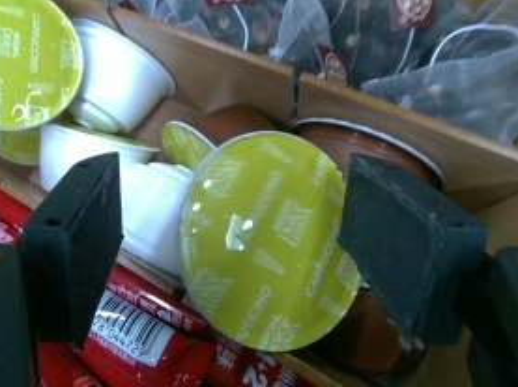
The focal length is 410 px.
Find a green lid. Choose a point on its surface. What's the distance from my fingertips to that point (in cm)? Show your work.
Where the fingertips would meet: at (234, 189), depth ≈ 11.4 cm
Green lid: at (266, 238), depth ≈ 9.8 cm
Forward = object depth - fingertip depth = 9.8 - 11.4 = -1.6 cm
Right of the fingertips ≈ 0.6 cm
Down from the fingertips ≈ 1.1 cm
Straight-line distance = √(forward² + right² + down²) = √((-1.6)² + 0.6² + 1.1²) = 2.0 cm
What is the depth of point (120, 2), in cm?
15.8
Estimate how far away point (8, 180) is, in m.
0.137
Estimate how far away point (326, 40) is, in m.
0.141
